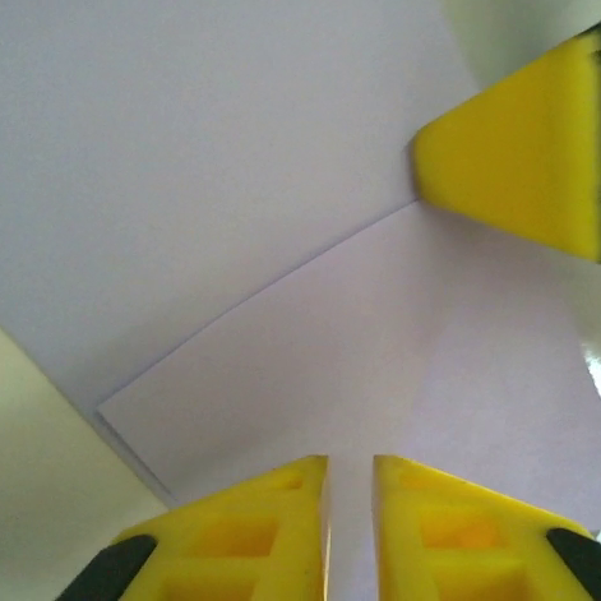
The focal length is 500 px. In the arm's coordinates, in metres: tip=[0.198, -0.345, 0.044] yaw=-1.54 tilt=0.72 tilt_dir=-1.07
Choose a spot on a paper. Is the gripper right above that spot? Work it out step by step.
Paper: at (346, 361)
Where the gripper would land: (273, 430)
Gap right in the image ≈ 0.021 m
Gap up in the image ≈ 0.012 m
Image right, in the arm's axes = (cos(yaw), sin(yaw)) = (cos(-1.54), sin(-1.54)) = (0.031, -1.000)
Image up, in the arm's axes = (-sin(yaw), cos(yaw)) = (1.000, 0.031)
Move = gap right · image right + gap up · image up = 0.021 · (0.031, -1.000) + 0.012 · (1.000, 0.031) = (0.013, -0.021) m
Goal = tip + move = (0.198, -0.345) + (0.013, -0.021) = (0.211, -0.366) m
Distance to move = √(0.013² + (-0.021)²) = 0.025 m
Lined up (within 0.02 m)? 0.025 ≥ 0.02, so no
